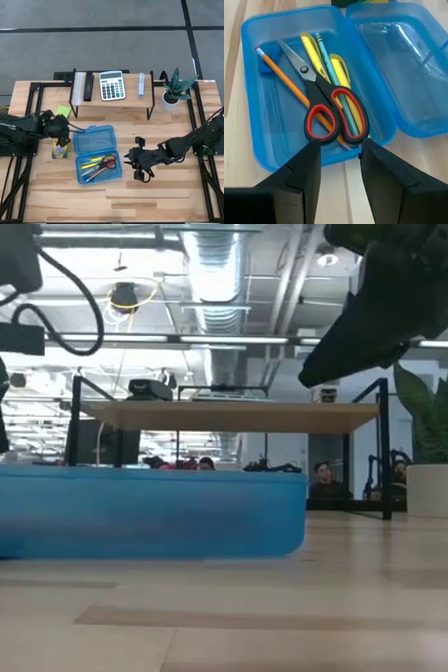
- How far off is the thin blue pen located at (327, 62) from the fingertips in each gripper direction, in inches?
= left: 0.0, up: 0.9, forward: 7.3
